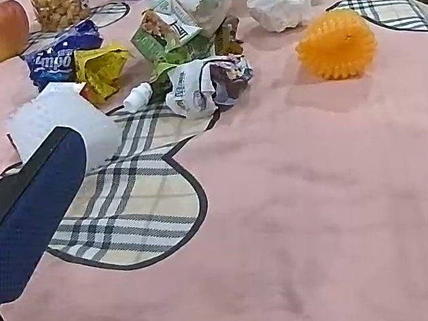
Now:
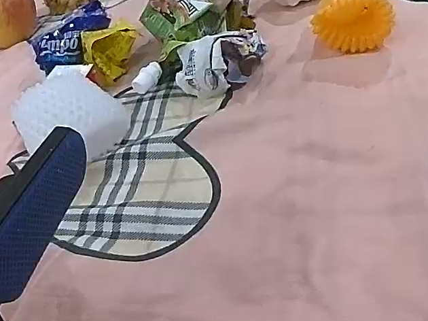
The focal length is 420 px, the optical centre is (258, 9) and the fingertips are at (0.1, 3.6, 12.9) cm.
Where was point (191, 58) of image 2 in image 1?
[181, 80]
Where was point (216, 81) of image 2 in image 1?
[205, 103]
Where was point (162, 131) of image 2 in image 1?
[151, 149]
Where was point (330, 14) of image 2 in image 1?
[314, 42]
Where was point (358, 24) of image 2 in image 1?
[341, 51]
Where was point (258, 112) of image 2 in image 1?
[243, 134]
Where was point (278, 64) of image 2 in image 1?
[263, 88]
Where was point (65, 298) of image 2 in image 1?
[57, 304]
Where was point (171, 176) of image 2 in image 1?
[160, 191]
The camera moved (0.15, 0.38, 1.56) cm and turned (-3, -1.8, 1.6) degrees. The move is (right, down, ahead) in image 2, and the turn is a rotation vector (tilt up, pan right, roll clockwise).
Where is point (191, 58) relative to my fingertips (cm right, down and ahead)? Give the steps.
Same point in image 1: (181, 80)
Lens distortion: small
Without the rotation = (181, 80) rotated by (3, 1.8, -1.6) degrees = (197, 59)
Shift in x = 197 - 191 = 6 px, too small to triangulate
Depth ≈ 32.7 cm
Right of the camera = (x - centre x) * depth / focal length = (191 - 258) * 32.7 / 420 = -5.2 cm
Down from the camera = (y - centre y) * depth / focal length = (58 - 9) * 32.7 / 420 = 3.8 cm
From the fingertips = (right, down, depth) - fingertips = (-5.2, 3.8, 32.7) - (0.1, 3.6, 12.9) = (-5.3, 0.2, 19.8) cm
Between the fingers? no
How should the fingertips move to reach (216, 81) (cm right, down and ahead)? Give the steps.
Same point in image 1: (205, 103)
Lens distortion: small
Without the rotation = (205, 103) rotated by (3, 1.8, -1.6) degrees = (221, 81)
Shift in x = 221 - 216 = 5 px, too small to triangulate
Depth ≈ 32.7 cm
Right of the camera = (x - centre x) * depth / focal length = (216 - 258) * 32.7 / 420 = -3.3 cm
Down from the camera = (y - centre y) * depth / focal length = (81 - 9) * 32.7 / 420 = 5.6 cm
From the fingertips = (right, down, depth) - fingertips = (-3.3, 5.6, 32.7) - (0.1, 3.6, 12.9) = (-3.4, 2.0, 19.8) cm
Between the fingers? no
